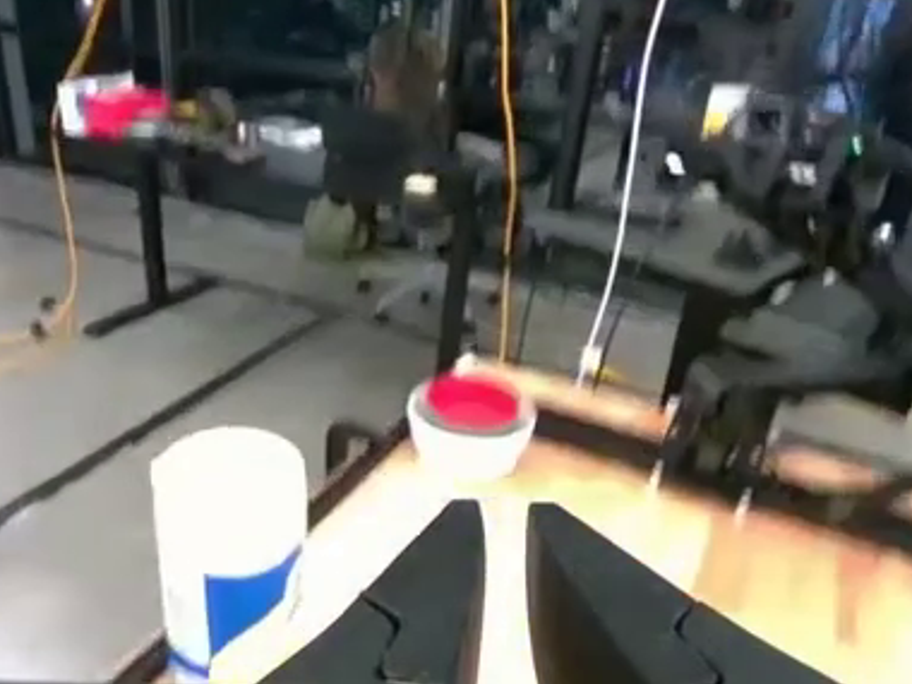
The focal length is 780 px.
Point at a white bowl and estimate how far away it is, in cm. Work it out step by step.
Pixel: (464, 454)
Edges: (408, 425), (526, 445)
Apparent size = √((526 - 408)² + (445 - 425)²) = 120 px
Actual size ≈ 14.5 cm
Distance from the camera = focal length × actual size / apparent size = 780 × 14.5 / 120 = 94.2 cm
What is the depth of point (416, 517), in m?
0.87
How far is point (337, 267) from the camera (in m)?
3.93
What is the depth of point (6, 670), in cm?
166.7
